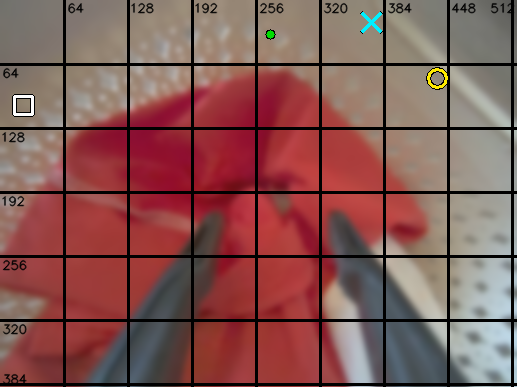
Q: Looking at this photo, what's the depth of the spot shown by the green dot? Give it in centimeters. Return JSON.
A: {"result_cm": 24.0}
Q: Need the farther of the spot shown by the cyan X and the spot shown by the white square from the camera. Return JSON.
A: {"result": "spot shown by the cyan X"}
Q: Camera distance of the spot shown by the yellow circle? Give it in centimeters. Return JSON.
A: {"result_cm": 25.0}
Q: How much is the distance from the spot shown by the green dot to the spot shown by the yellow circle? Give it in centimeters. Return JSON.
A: {"result_cm": 17.7}
